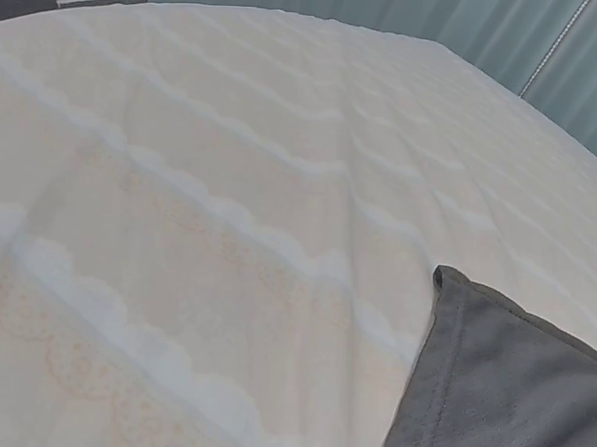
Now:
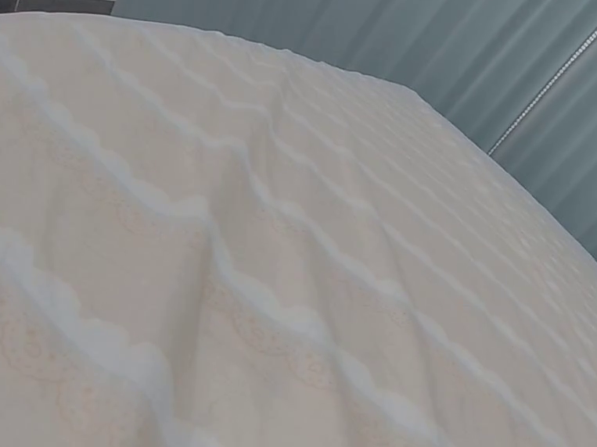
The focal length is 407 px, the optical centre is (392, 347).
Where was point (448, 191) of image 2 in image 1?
[484, 119]
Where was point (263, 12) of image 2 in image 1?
out of view
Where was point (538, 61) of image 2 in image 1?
[555, 6]
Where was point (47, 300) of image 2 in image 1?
[273, 145]
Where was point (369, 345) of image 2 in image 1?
[446, 189]
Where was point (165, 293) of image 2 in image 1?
[331, 149]
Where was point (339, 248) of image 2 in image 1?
[416, 142]
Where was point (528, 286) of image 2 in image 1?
[556, 185]
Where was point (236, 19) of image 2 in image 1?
out of view
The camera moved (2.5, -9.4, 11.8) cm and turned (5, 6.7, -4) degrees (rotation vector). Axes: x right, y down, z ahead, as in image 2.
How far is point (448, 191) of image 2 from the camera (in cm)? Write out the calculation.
Same point in image 1: (484, 119)
Lens distortion: too large to triangulate
Depth ≈ 49.6 cm
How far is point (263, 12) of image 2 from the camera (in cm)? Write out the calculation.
Same point in image 1: out of view, so can't triangulate
Depth ≈ 116.7 cm
